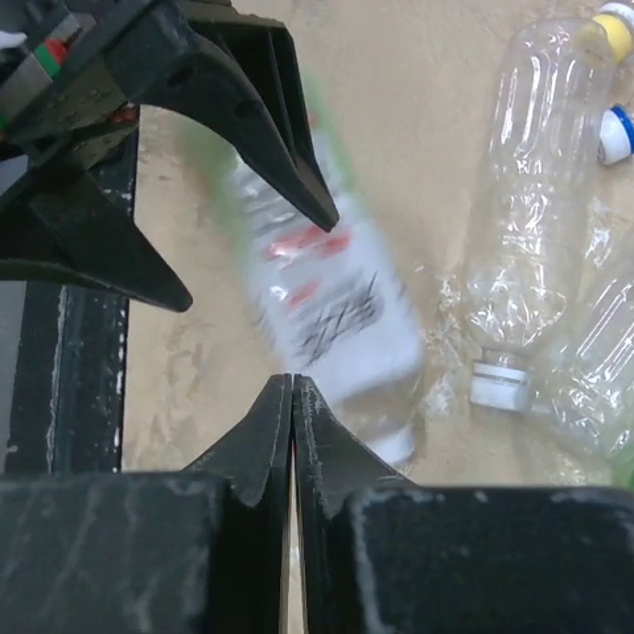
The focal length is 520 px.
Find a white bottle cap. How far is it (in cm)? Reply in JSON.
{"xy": [618, 135], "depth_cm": 29.2}
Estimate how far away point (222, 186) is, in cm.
42.6
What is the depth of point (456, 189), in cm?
35.0
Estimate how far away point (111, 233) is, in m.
0.235
